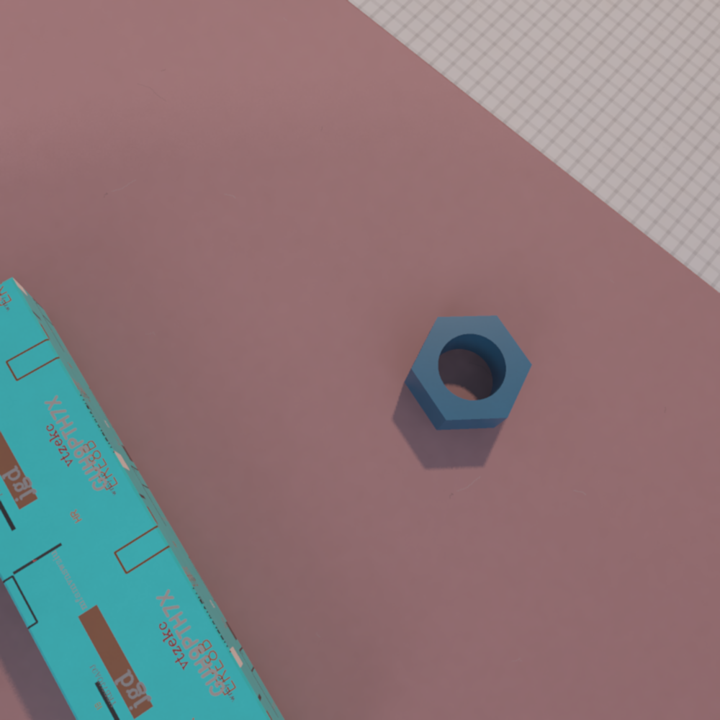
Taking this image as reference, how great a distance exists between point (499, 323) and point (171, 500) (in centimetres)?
13.6

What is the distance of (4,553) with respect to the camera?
0.776 feet

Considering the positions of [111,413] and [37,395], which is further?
[111,413]

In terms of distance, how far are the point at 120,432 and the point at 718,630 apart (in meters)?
0.230

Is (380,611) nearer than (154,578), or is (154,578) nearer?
(154,578)

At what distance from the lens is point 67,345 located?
29.0 cm

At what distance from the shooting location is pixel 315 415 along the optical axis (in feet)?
0.951

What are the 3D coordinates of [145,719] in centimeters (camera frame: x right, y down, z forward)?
(-6.4, 10.6, 22.7)

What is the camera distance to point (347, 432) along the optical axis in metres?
0.289

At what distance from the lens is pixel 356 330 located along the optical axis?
30.0 cm

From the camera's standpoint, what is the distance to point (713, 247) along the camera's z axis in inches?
54.68

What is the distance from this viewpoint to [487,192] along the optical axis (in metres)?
0.320

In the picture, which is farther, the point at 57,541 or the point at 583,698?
the point at 583,698

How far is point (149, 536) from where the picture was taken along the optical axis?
24.1 cm

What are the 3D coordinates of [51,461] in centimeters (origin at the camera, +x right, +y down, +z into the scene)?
(-9.8, 3.2, 24.5)

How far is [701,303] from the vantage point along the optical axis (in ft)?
1.030

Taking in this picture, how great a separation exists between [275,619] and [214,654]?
0.039 m

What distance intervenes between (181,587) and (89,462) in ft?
0.162

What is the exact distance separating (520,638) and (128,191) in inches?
8.93

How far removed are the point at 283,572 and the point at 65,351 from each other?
11.3 cm

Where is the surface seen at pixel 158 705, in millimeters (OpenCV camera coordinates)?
(-60, 103, 229)
